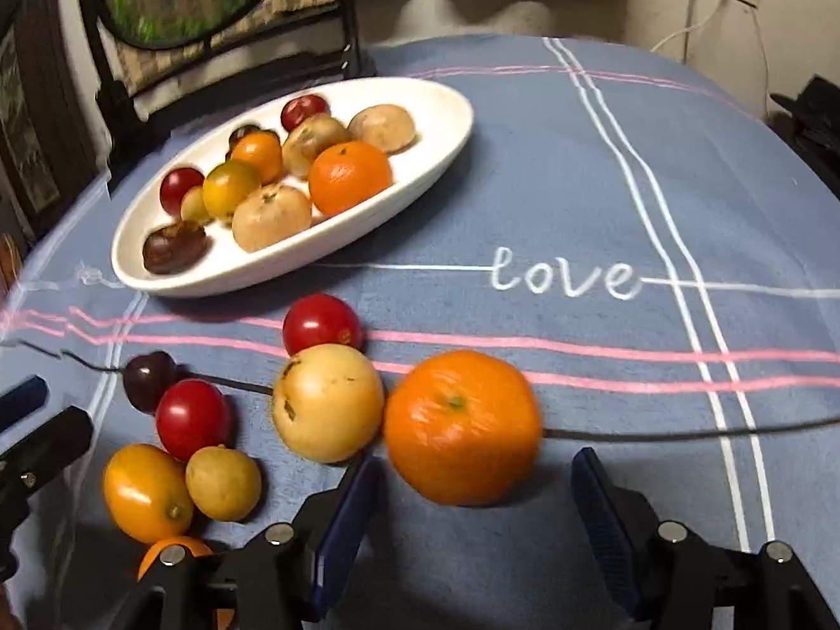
Q1. Does the orange located at (462, 423) surpass 70 mm in width? Reply YES or NO.
A1. NO

Q2. What depth would a depth sensor at the camera report for the white oval plate?
A2. 224 mm

Q3. How far back from the lens is the orange located at (462, 423)?
A3. 95 mm

